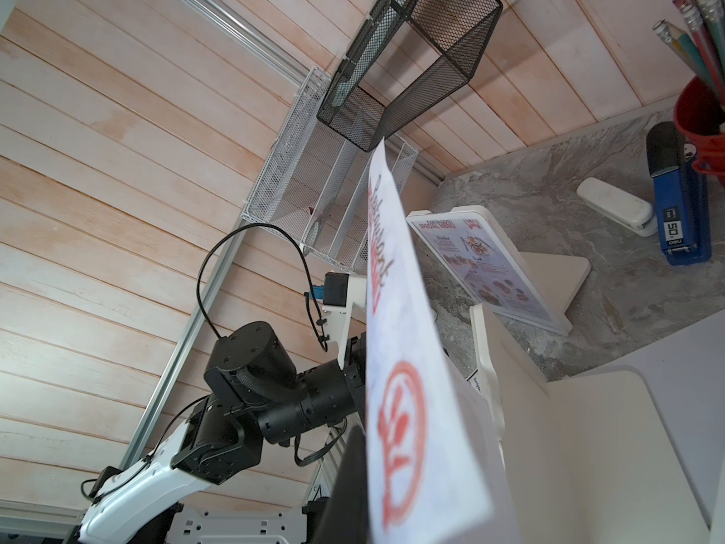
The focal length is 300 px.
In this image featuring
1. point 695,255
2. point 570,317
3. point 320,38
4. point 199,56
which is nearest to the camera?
point 695,255

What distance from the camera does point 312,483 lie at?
84.8 cm

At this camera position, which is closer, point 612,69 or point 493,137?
point 612,69

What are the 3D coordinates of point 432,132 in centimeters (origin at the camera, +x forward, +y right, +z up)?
(75.7, 17.5, 32.8)

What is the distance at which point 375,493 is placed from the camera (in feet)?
0.22

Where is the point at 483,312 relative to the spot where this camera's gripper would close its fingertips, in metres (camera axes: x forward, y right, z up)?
(0.175, 0.106, 0.016)

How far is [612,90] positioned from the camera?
18.18 inches

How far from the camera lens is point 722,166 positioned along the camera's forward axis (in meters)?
0.27

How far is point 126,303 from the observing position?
2.217ft

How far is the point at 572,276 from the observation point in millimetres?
427

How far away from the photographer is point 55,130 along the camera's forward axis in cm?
61.3

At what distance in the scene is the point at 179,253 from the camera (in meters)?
0.70

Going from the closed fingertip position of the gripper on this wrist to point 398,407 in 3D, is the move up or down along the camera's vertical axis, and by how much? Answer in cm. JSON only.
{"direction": "up", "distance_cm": 1.9}

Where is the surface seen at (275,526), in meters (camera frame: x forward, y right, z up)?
(0.457, -0.129, -0.351)

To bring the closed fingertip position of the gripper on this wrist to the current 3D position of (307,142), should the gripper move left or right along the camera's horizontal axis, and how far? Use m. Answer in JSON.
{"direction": "left", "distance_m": 0.122}

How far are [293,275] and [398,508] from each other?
75.4 centimetres

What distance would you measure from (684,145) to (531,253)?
215mm

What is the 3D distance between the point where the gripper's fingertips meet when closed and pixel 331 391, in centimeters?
22.9

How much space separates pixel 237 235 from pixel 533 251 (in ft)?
2.04

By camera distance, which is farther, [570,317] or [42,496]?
[42,496]

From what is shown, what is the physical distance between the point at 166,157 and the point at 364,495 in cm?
80.3

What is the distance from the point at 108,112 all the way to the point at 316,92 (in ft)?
1.42

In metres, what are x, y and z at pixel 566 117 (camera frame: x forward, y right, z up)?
(0.539, 0.370, 0.262)

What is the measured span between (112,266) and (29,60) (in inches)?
15.33

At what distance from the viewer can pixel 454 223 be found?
37.9cm

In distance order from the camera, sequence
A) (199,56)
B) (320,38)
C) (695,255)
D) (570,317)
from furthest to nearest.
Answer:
(199,56), (320,38), (570,317), (695,255)
